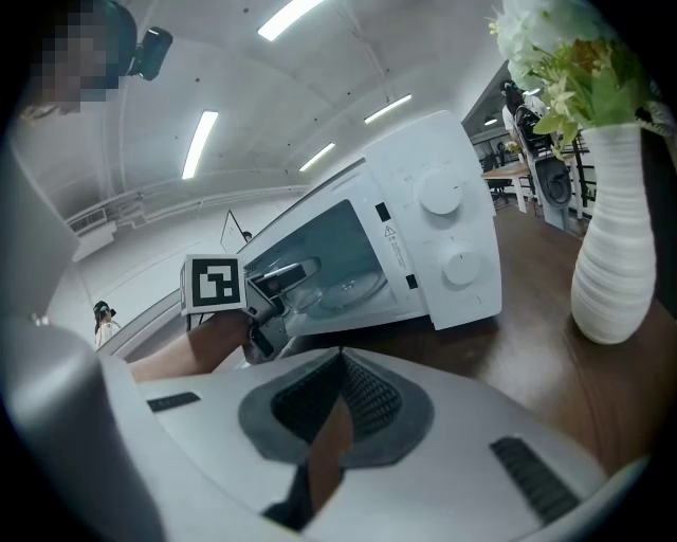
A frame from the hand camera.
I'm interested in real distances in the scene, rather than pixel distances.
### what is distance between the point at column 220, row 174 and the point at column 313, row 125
9.0 feet.

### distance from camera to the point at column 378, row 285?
1.1 feet.

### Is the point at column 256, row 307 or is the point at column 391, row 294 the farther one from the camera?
The point at column 391, row 294.

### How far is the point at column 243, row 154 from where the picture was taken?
10.1 feet.

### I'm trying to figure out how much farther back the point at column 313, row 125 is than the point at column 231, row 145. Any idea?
2.8 feet.

